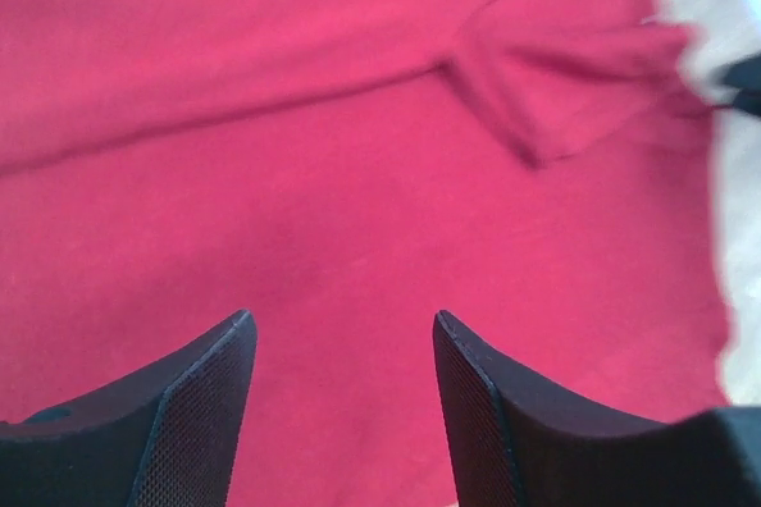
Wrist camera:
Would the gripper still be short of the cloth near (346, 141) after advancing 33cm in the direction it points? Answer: no
